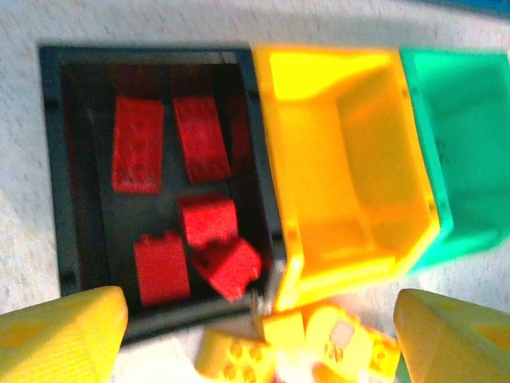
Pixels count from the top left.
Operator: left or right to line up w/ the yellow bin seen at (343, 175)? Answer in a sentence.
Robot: To line up with the yellow bin seen at (343, 175), the gripper must shift right.
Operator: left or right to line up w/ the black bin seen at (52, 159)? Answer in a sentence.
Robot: To line up with the black bin seen at (52, 159), the gripper must shift left.
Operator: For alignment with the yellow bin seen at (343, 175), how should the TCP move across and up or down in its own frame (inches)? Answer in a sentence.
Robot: In gripper coordinates, pointing the fingers straight at the yellow bin seen at (343, 175) calls for a shift of 3.1 in right and 1.9 in down.
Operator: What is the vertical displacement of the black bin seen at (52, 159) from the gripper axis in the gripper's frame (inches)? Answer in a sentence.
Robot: In the eye-in-hand camera, the up/down gap between the gripper's aim and the black bin seen at (52, 159) is 0.6 in up.
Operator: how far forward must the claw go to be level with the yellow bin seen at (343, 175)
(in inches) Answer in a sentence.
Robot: Counting only the direction the gripper points, the yellow bin seen at (343, 175) is ahead of the jaw tips by 7.9 in.
